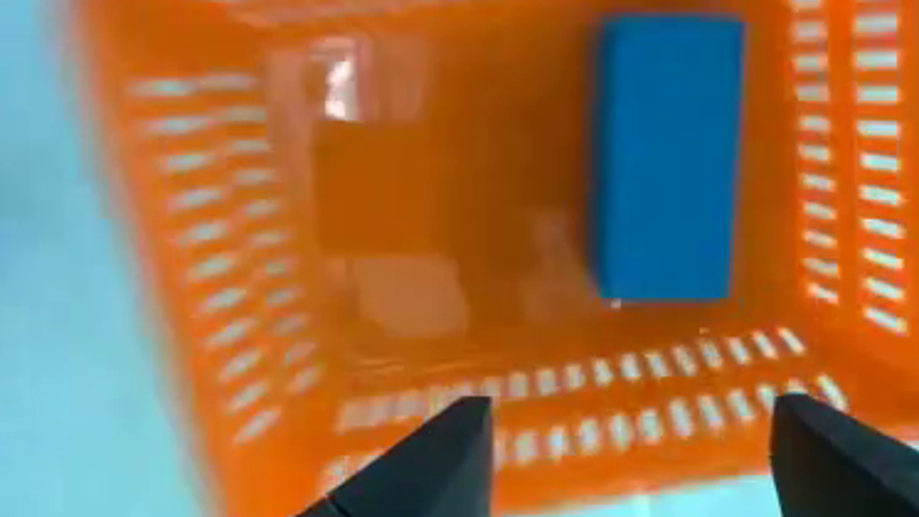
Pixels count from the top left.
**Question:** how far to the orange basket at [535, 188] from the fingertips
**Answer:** 10.6 centimeters

